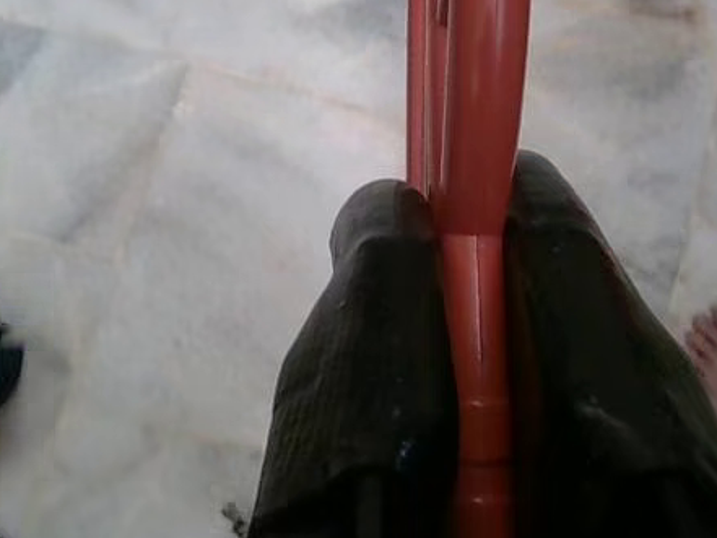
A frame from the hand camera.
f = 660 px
**Question:** Quick sanity check: the point at (x=686, y=210) more than 300 mm out from the camera?
[A] No [B] Yes
**Answer:** B

**Question:** The point at (x=217, y=533) or the point at (x=712, y=203): which one is nearer the camera?
[A] the point at (x=217, y=533) [B] the point at (x=712, y=203)
**Answer:** A

**Question:** what depth is the point at (x=173, y=117) at
[A] 2372 mm [B] 737 mm [C] 1088 mm [D] 1607 mm
**Answer:** B

**Question:** Estimate depth: the point at (x=703, y=319).
[A] 687 mm [B] 1312 mm
**Answer:** A

**Question:** From the point at (x=132, y=494), how far is the point at (x=712, y=203)?
[A] 685 mm [B] 1093 mm [C] 429 mm [D] 269 mm
**Answer:** A

